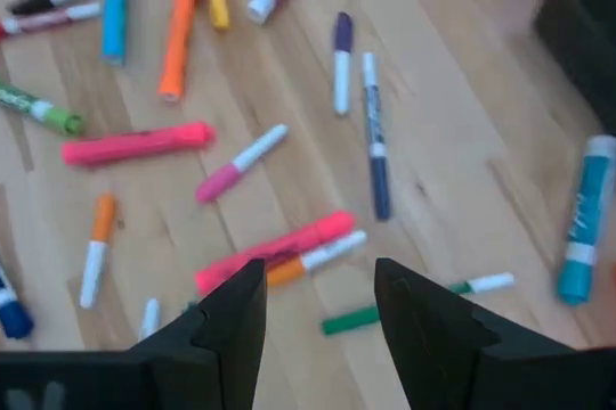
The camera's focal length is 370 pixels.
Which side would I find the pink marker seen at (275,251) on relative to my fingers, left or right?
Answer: Left, I think.
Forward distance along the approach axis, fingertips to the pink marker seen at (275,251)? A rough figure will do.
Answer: Close to 0.14 meters.
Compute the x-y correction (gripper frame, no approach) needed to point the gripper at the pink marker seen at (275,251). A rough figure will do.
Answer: Move 0.02 meters to the left and 0.07 meters down.
